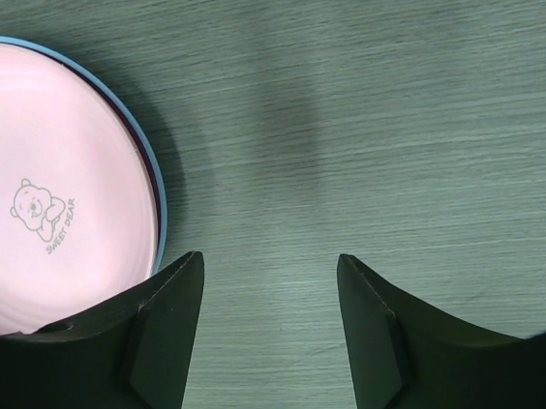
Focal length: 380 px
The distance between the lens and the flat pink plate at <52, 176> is 24 cm.
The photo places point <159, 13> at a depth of 22 cm.
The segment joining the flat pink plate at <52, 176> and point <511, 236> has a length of 28 cm.
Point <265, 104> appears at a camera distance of 22 cm.
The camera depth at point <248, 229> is 25 cm.
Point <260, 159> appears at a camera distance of 23 cm.
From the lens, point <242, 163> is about 23 cm away.
